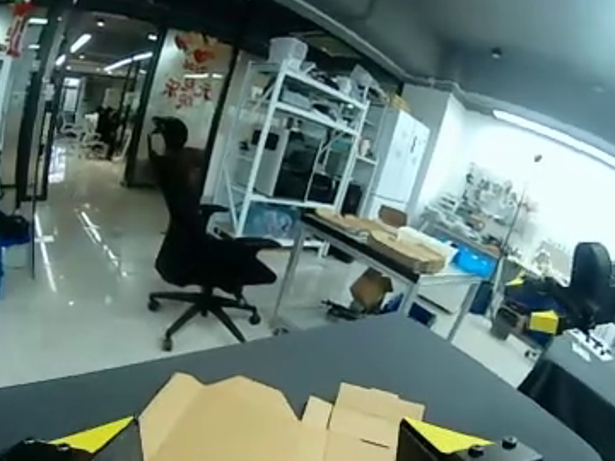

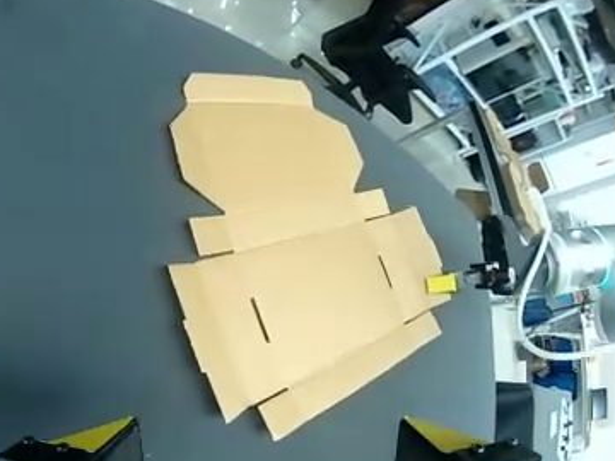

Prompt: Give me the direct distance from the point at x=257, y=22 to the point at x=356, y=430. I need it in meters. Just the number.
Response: 2.19

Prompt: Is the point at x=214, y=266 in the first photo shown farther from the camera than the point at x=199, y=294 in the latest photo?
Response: Yes.

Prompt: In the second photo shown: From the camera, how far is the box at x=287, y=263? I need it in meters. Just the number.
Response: 0.38

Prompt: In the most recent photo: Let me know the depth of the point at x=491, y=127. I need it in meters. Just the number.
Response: 1.57

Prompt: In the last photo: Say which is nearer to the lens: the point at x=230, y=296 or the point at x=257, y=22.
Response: point at x=230, y=296

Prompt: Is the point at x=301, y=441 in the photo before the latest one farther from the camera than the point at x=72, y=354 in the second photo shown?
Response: Yes.

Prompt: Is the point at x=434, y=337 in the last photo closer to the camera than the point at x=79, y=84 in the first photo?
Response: Yes.

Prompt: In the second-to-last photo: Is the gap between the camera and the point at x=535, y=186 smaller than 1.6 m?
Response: No.

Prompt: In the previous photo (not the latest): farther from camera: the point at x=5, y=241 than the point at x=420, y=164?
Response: No.

